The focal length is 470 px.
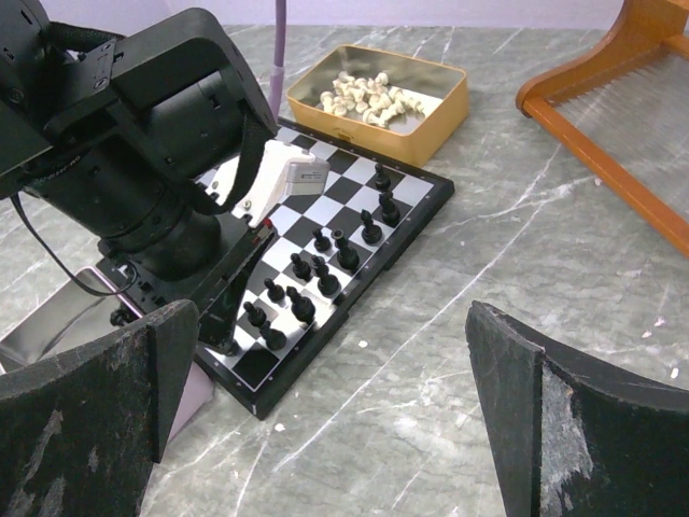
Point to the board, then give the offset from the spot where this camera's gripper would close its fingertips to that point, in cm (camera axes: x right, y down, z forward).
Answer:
(423,194), offset (8.1, -8.0, 30.5)

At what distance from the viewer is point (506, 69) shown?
560 millimetres

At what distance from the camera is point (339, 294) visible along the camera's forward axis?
410 millimetres

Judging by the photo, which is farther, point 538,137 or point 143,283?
point 538,137

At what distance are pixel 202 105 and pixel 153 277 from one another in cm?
13.8

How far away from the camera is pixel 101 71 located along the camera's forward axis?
213 millimetres

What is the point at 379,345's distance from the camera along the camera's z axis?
391 mm

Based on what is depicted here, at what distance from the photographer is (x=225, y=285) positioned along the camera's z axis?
318mm

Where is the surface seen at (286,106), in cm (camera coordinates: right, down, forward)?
(-7.8, -20.6, 63.3)

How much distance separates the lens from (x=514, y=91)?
53.3 centimetres

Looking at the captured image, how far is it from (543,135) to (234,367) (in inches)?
15.06

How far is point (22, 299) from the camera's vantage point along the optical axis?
540 mm

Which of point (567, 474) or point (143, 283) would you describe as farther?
point (143, 283)

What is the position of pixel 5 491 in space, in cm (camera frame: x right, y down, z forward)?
(-5.0, 3.4, 6.8)

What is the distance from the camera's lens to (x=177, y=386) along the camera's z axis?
0.135 meters

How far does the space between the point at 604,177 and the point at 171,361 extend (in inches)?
15.98

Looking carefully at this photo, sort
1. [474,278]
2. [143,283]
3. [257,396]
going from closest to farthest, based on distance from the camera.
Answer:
[143,283] < [257,396] < [474,278]

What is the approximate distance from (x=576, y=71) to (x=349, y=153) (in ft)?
0.824
